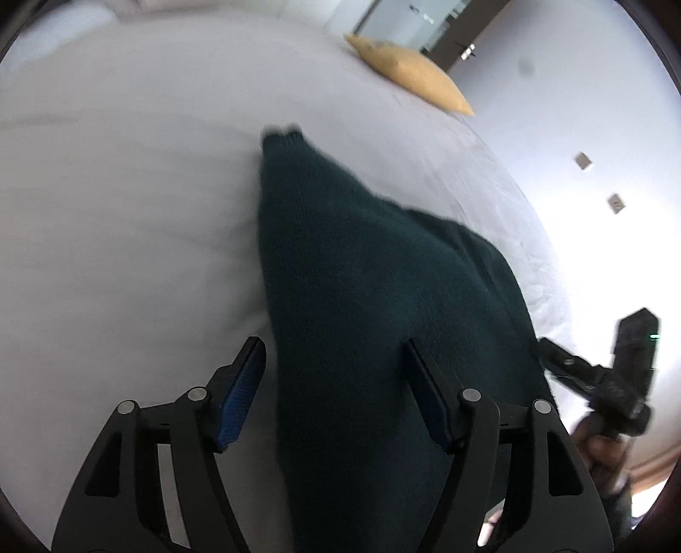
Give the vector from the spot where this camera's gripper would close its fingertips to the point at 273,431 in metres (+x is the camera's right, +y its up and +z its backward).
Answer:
(-0.040, -0.062, -0.013)

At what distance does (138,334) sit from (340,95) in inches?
22.37

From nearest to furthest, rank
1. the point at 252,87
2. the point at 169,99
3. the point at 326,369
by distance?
1. the point at 326,369
2. the point at 169,99
3. the point at 252,87

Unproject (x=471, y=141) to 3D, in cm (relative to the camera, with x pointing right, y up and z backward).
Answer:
(50.2, 50.6, -78.7)

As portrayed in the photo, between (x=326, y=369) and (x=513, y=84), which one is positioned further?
(x=513, y=84)

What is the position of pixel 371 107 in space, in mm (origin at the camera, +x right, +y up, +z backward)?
(80, 385, -501)

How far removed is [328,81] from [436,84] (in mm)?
505

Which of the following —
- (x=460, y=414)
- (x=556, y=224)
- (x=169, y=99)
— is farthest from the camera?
(x=556, y=224)

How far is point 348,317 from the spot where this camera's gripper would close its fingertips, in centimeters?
2.0

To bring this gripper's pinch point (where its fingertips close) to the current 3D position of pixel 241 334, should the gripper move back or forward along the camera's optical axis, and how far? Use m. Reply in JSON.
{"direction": "forward", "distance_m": 0.041}

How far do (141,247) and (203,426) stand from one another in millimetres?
161

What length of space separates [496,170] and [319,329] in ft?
2.93

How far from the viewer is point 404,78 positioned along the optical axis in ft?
2.20

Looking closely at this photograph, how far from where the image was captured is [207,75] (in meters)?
0.32

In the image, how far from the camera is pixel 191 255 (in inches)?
7.18

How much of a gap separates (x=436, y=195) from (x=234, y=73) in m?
0.43

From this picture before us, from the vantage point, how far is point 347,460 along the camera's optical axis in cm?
10.8

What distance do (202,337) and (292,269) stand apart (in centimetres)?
7.9

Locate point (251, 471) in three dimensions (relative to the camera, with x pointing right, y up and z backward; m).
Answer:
(-0.051, -0.118, -0.123)

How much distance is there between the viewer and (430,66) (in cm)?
71.2

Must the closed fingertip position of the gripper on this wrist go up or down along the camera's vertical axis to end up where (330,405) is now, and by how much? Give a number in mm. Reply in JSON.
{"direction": "down", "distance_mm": 28}

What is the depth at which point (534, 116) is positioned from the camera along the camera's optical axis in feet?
4.31

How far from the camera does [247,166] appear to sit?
0.25 m

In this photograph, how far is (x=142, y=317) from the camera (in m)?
0.14

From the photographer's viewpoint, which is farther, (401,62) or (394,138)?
(401,62)

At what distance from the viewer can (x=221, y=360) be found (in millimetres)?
156

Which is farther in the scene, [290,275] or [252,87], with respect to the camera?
[252,87]
